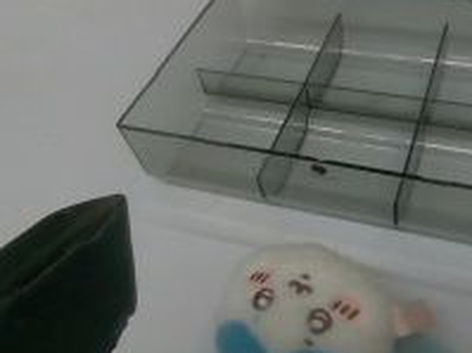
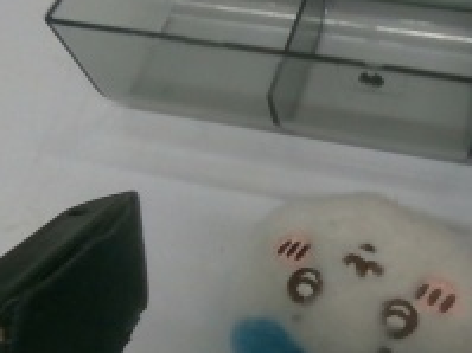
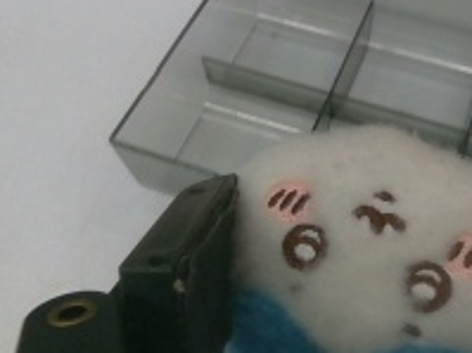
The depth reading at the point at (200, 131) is 24.1 cm.
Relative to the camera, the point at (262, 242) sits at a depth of 7.8 cm.
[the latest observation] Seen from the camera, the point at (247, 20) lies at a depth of 26.2 cm.
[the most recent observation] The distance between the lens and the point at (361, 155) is 7.8 cm.
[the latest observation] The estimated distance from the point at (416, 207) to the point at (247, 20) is 20.9 cm.
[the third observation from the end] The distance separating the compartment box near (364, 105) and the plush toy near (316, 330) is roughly 12.3 cm.
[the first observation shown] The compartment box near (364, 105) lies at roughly 24.5 cm from the camera.
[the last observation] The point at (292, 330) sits 7.2 cm from the camera.
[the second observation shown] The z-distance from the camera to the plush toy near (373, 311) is 10.5 cm.
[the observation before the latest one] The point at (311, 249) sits 11.6 cm from the camera.
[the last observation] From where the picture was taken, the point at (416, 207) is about 7.1 cm away.
